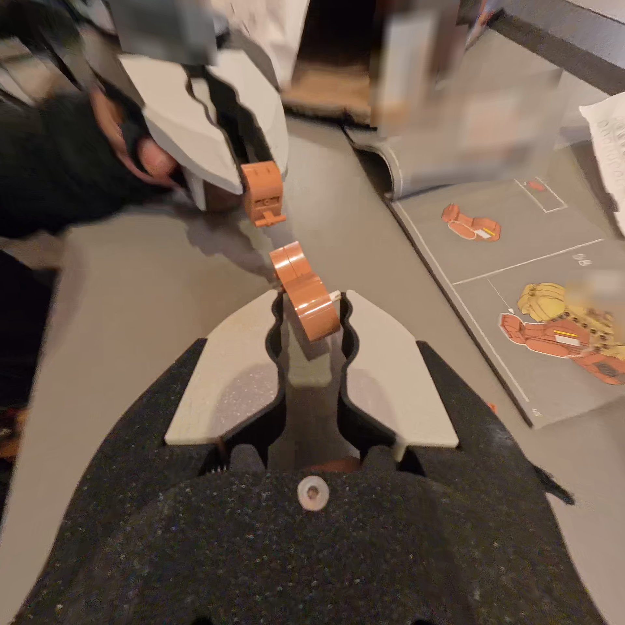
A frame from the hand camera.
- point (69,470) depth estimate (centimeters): 16.1
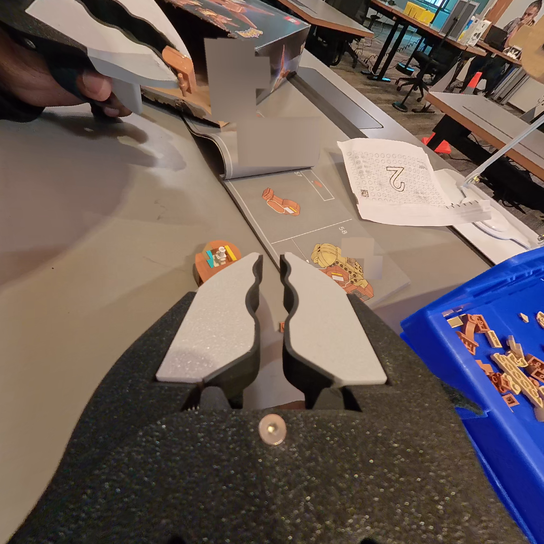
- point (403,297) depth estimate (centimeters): 22.8
